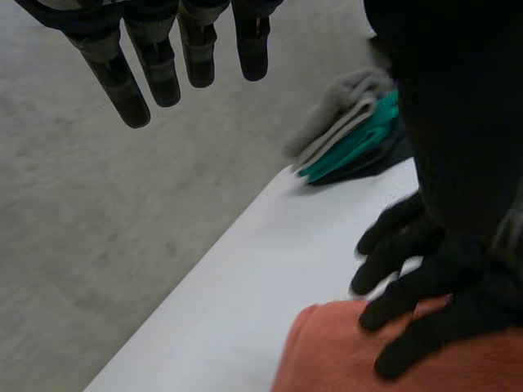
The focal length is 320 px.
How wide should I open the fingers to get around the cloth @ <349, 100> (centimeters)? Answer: Best guess: 7.9 cm.
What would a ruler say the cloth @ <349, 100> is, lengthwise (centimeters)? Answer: I make the cloth @ <349, 100> about 23.4 cm.
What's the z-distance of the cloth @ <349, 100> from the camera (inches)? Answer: 21.1 in or so.
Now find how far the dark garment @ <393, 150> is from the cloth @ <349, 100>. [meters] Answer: ~0.118 m
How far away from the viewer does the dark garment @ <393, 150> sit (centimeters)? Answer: Around 55.8 cm.
